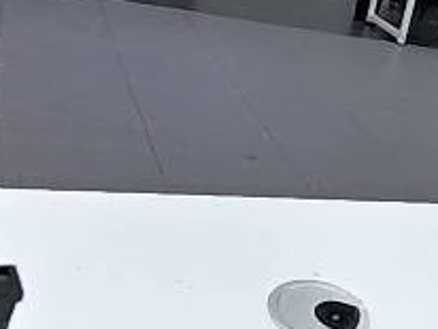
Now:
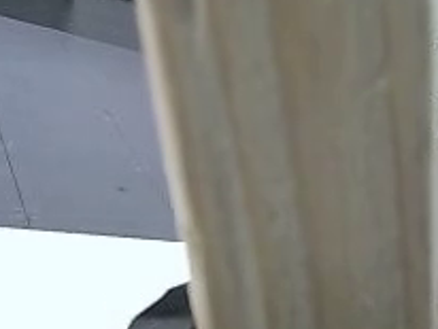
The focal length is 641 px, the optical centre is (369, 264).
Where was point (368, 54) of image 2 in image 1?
moved
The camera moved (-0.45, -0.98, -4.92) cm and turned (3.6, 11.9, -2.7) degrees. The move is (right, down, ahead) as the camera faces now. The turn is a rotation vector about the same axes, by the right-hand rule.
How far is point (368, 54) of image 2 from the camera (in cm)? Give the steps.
Match in image 1: it moved, so can't triangulate
Depth by eye ≈ 5.4 cm
